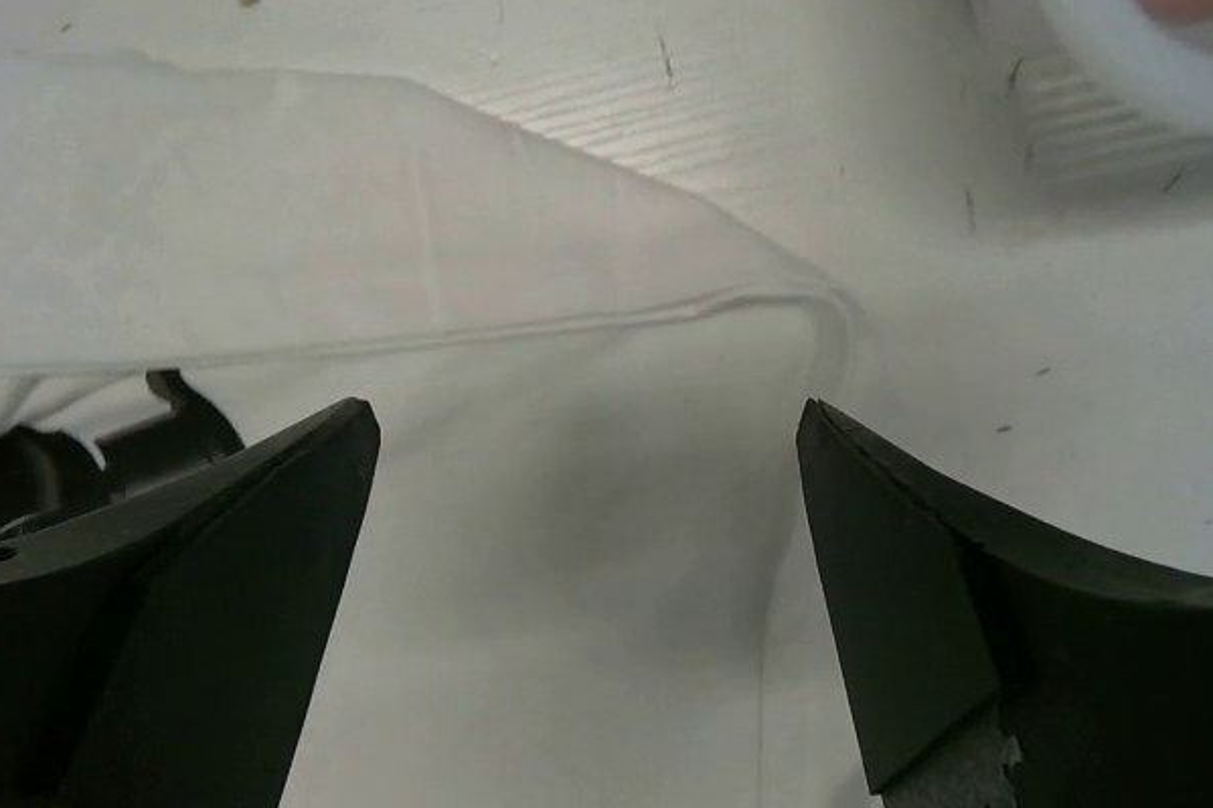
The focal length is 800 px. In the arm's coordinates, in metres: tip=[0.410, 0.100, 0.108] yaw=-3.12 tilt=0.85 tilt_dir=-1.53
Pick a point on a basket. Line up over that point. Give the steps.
Basket: pixel (1116, 90)
Going straight down, the gripper lands at: (605, 377)
Error right in the picture: about 0.094 m
Error up in the picture: about 0.061 m
Picture right, in the arm's axes = (cos(yaw), sin(yaw)) = (cos(-3.12), sin(-3.12)) = (-1.000, -0.022)
Picture up, in the arm's axes = (-sin(yaw), cos(yaw)) = (0.022, -1.000)
Move = error right * picture right + error up * picture up = 0.094 * (-1.000, -0.022) + 0.061 * (0.022, -1.000) = (-0.093, -0.063) m
New position = tip + move = (0.410, 0.100) + (-0.093, -0.063) = (0.317, 0.037) m
Length of the move = sqrt((-0.093)^2 + (-0.063)^2) = 0.112 m
Lined up before moving (within 0.02 m)? 0.112 >= 0.02, so no
